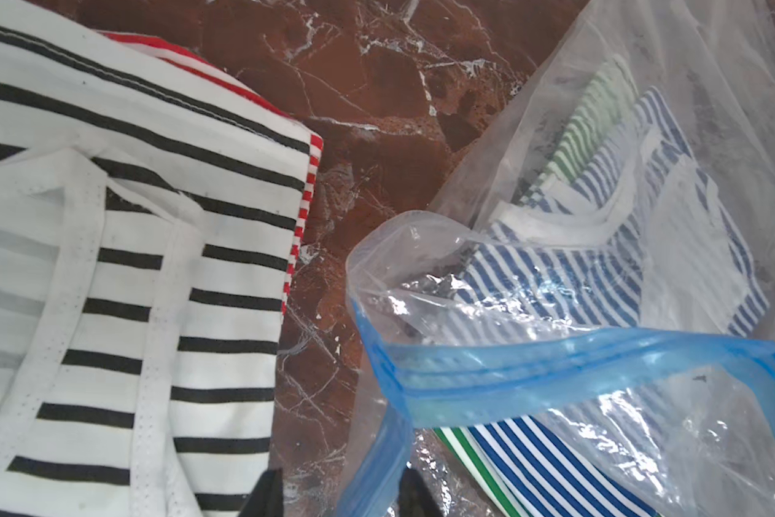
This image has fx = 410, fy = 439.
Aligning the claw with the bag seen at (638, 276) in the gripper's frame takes 21 cm right and 6 cm down.
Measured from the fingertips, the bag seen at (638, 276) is 29 cm away.
